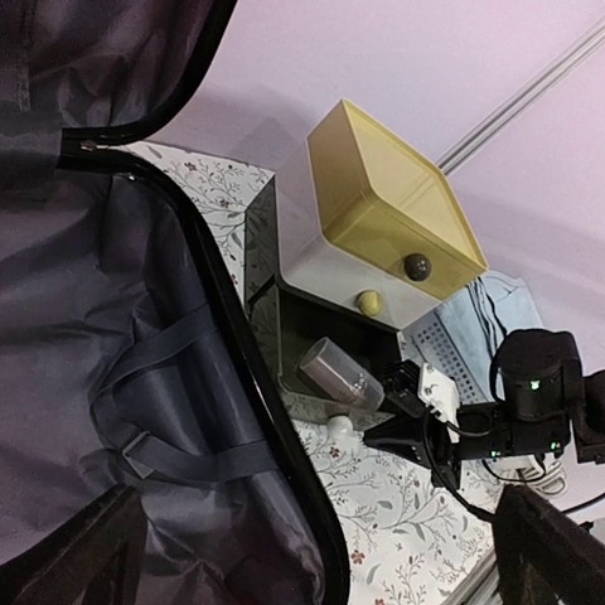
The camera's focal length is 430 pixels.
right or left: which way should the dark knob located at (416, 264) be moved, in this photo, to come into line with the gripper?
(A) right
(B) left
B
Is the gripper horizontally offset to the right of the yellow knob located at (371, 303)?
(A) No
(B) Yes
A
